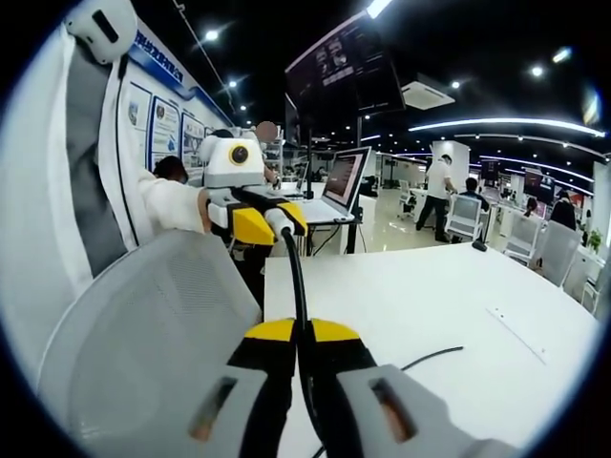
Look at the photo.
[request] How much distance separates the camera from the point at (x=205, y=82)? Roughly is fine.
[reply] 88 in.
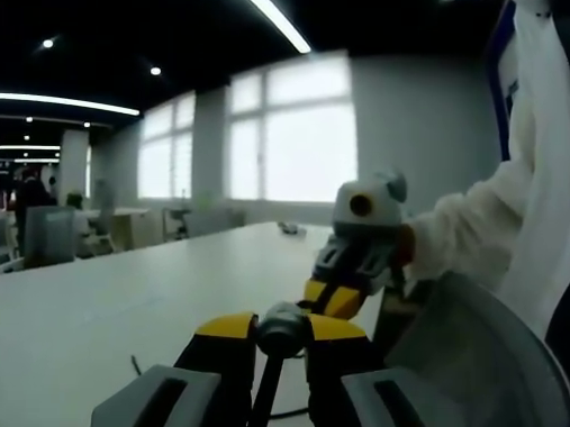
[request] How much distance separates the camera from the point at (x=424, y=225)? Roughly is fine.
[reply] 11 in.
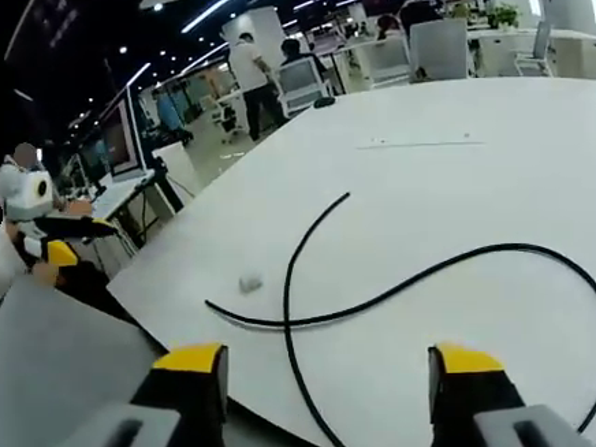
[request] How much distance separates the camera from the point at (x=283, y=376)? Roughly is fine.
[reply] 11 in.
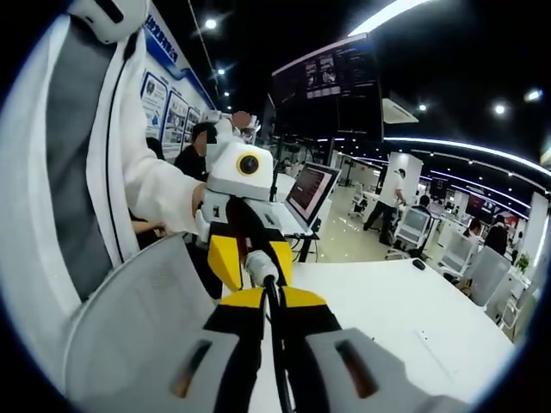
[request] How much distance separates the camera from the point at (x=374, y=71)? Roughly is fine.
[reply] 13 in.
